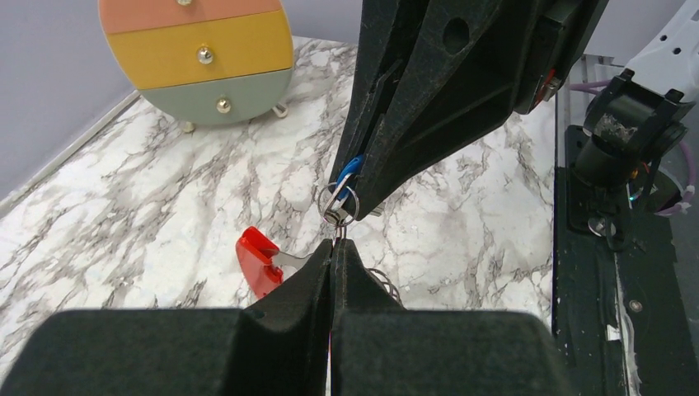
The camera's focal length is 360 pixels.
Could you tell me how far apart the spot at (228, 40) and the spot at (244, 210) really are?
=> ~8.8 inches
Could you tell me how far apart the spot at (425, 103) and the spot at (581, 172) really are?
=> ~17.5 inches
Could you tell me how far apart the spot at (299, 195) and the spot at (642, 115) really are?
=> ~15.7 inches
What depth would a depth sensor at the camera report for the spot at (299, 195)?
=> ~19.2 inches
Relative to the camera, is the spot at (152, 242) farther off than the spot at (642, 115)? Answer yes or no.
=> yes
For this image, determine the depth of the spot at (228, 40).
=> ~18.2 inches
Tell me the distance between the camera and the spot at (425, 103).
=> ~4.5 inches
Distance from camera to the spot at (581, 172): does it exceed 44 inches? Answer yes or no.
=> no
